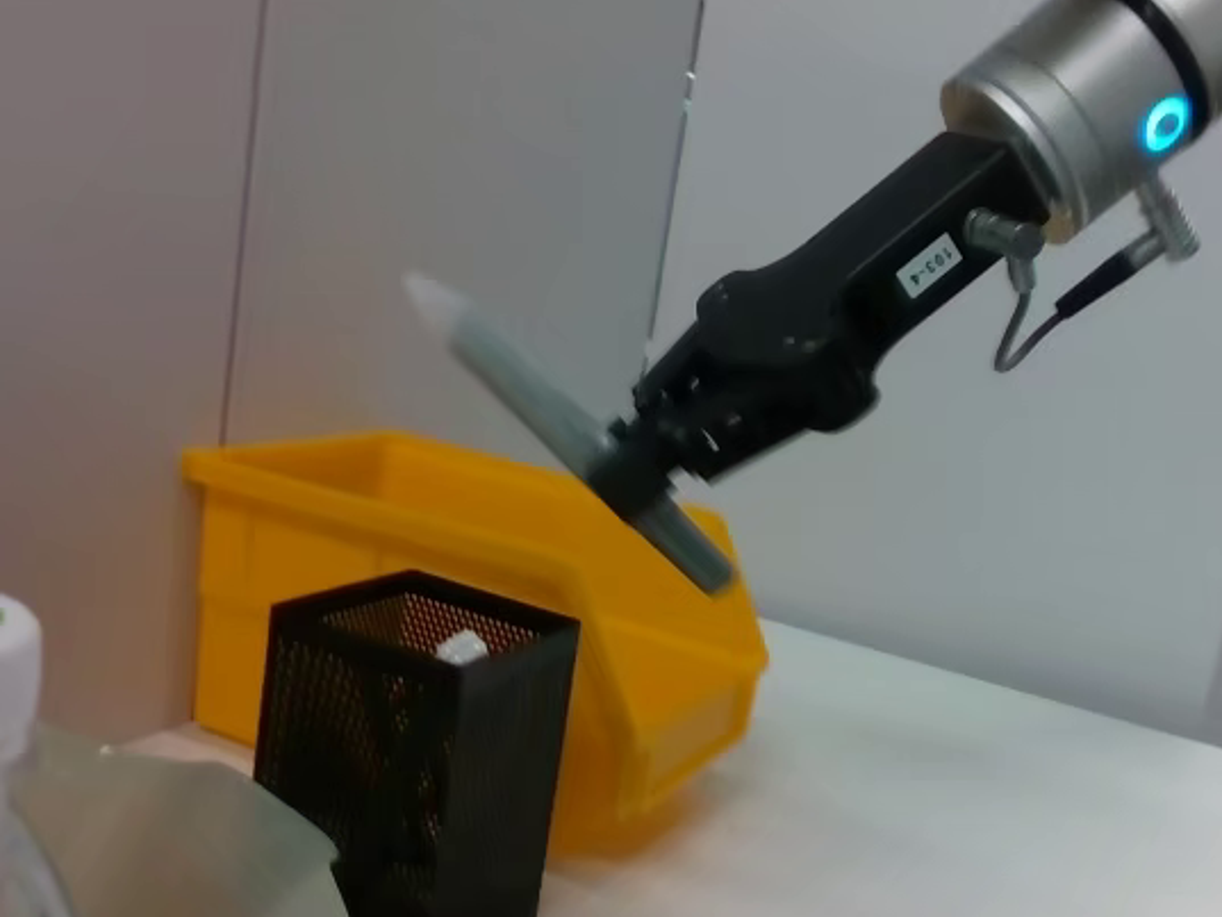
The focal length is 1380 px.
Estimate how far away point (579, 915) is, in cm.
49.5
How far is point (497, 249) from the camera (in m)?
0.744
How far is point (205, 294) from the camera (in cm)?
55.1
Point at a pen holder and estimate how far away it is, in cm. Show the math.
Position in the image: (406, 802)
Edge pixels: (256, 764), (552, 810)
Apparent span = sqrt((552 - 256)^2 + (810 - 764)^2) = 300 px
Actual span: about 9.7 cm
Distance = focal length * actual span / apparent span = 1380 * 9.7 / 300 = 44.6 cm
